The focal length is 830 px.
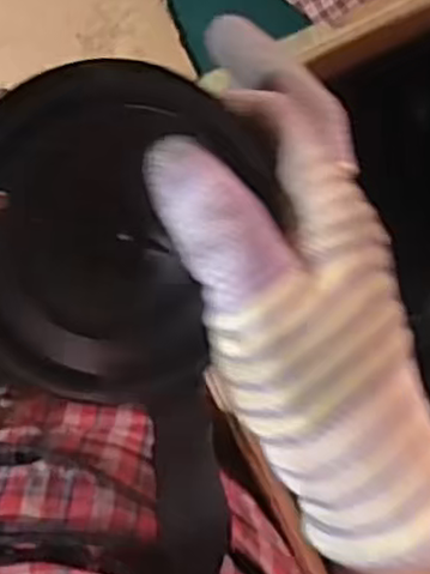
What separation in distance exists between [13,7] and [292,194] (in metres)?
0.426

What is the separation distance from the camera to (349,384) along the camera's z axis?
24.1 cm

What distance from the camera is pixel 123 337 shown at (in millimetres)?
265

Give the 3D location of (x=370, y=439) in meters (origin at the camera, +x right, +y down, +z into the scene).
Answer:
(0.044, 0.042, 0.244)

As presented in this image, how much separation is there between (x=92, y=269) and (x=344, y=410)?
8.6cm

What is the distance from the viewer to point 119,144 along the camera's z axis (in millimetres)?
249

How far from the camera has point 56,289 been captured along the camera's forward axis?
9.82 inches

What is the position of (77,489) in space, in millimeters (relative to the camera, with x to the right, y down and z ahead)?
(-61, 88, 372)

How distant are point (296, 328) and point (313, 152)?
60 mm

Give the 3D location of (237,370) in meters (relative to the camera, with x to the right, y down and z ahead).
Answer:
(0.006, 0.023, 0.242)

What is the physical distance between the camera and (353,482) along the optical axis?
0.248 m

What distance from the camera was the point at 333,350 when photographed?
0.781 ft

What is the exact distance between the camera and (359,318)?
0.242m

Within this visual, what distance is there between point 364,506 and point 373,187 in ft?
1.352

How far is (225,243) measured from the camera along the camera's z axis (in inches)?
9.38

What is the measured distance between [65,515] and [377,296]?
0.181 metres

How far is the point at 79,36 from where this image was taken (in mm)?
600
